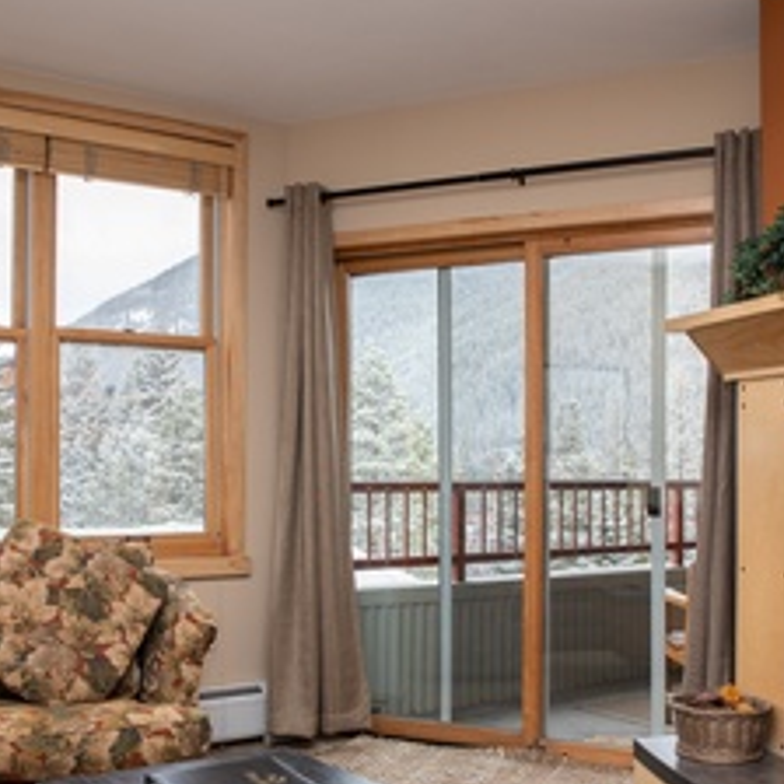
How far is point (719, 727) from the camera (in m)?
2.86
